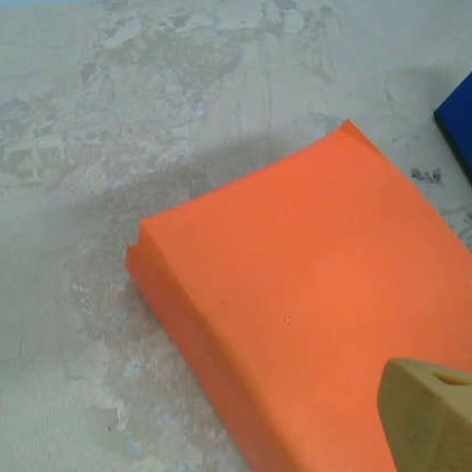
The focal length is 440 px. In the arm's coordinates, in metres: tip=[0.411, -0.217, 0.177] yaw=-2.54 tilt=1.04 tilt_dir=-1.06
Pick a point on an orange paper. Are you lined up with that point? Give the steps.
Orange paper: pixel (314, 270)
Spot straight below the gripper: (130, 454)
Error right in the image ≈ 0.079 m
Error up in the image ≈ 0.076 m
Image right, in the arm's axes = (cos(yaw), sin(yaw)) = (cos(-2.54), sin(-2.54)) = (-0.824, -0.566)
Image up, in the arm's axes = (-sin(yaw), cos(yaw)) = (0.566, -0.824)
Move = error right × image right + error up × image up = 0.079 × (-0.824, -0.566) + 0.076 × (0.566, -0.824) = (-0.022, -0.107) m
Goal = tip + move = (0.411, -0.217) + (-0.022, -0.107) = (0.389, -0.324) m
Distance to move = √((-0.022)² + (-0.107)²) = 0.109 m
Lined up (within 0.02 m)? 0.109 ≥ 0.02, so no
